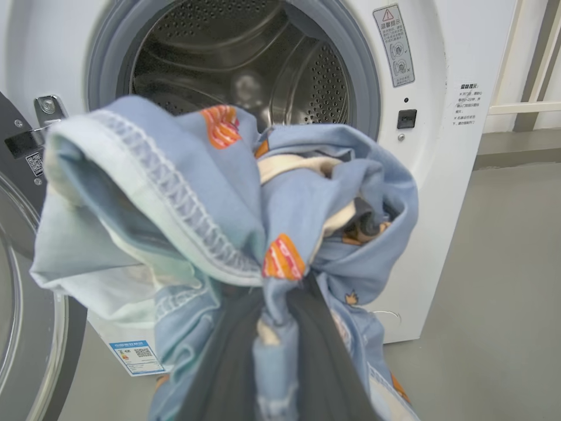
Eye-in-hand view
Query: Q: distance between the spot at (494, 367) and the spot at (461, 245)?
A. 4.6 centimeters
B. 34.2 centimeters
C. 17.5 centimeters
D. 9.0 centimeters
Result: B. 34.2 centimeters
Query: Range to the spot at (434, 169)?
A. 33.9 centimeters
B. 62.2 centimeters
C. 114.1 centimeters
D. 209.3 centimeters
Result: A. 33.9 centimeters
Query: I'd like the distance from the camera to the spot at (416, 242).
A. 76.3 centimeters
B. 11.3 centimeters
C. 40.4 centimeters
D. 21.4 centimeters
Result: C. 40.4 centimeters
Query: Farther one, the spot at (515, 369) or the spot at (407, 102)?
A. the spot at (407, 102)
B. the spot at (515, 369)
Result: B. the spot at (515, 369)
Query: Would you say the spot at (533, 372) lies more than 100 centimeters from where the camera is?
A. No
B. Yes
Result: A. No
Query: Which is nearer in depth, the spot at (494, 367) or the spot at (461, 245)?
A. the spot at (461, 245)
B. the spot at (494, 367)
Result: B. the spot at (494, 367)
